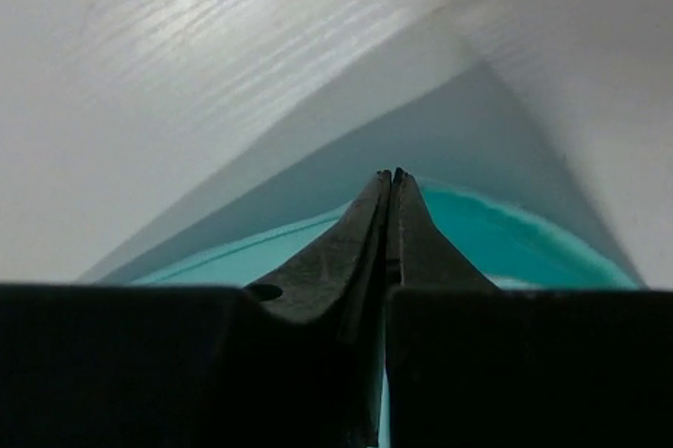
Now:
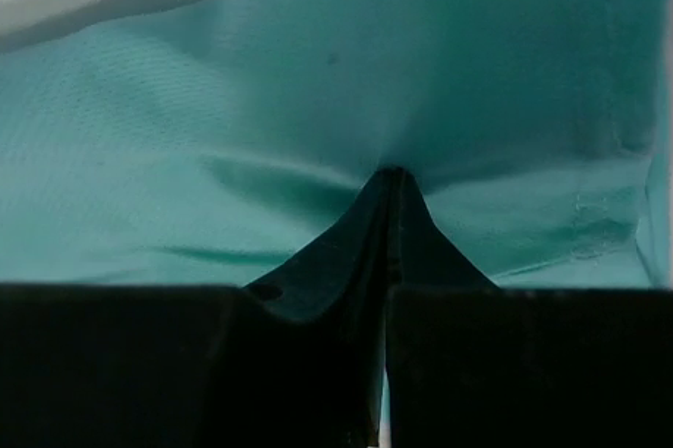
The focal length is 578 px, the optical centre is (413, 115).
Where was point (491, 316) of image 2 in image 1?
on the gripper
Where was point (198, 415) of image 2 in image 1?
on the gripper
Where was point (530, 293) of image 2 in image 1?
on the gripper
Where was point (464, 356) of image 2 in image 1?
on the gripper
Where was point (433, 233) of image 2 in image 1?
on the gripper
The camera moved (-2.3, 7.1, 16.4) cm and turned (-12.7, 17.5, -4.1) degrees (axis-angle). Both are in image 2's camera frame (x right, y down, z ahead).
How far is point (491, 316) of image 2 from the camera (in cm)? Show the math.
In image 1: it moves with the camera, so can't triangulate
Depth by eye ~ 3.3 cm
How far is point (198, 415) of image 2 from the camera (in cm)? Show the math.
In image 1: it moves with the camera, so can't triangulate
Depth by eye ~ 3.0 cm
